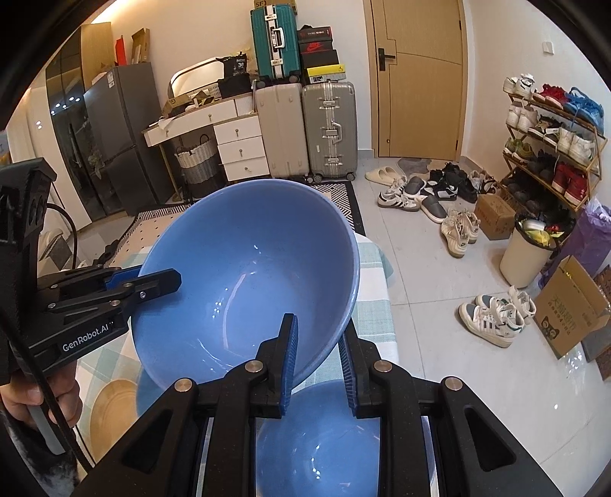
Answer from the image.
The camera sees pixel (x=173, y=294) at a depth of 19.0 centimeters.
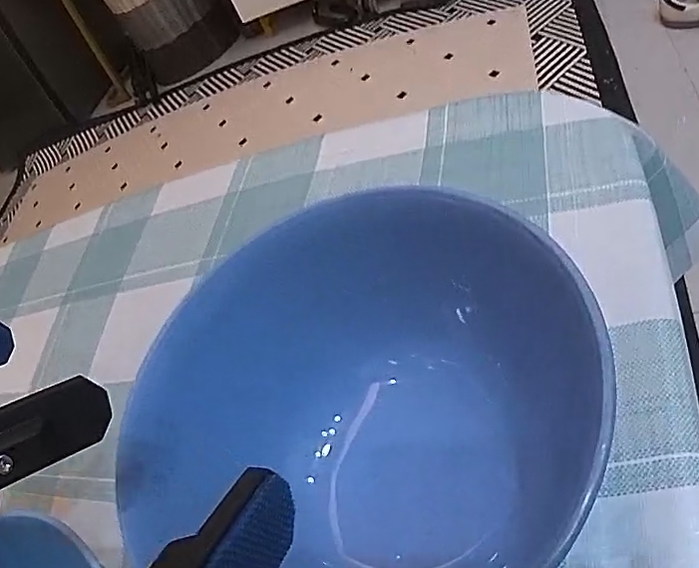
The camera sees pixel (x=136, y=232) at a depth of 51.4 centimeters.
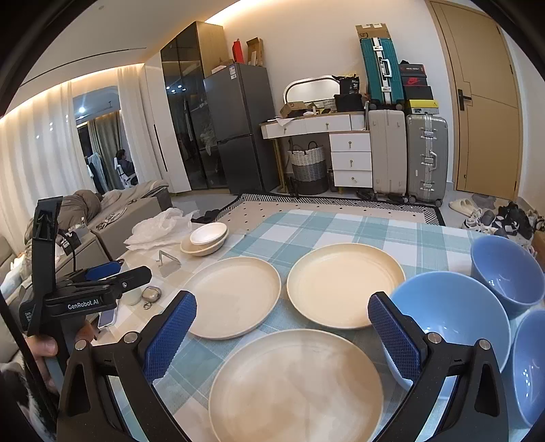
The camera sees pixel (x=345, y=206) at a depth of 181.0 centimeters.
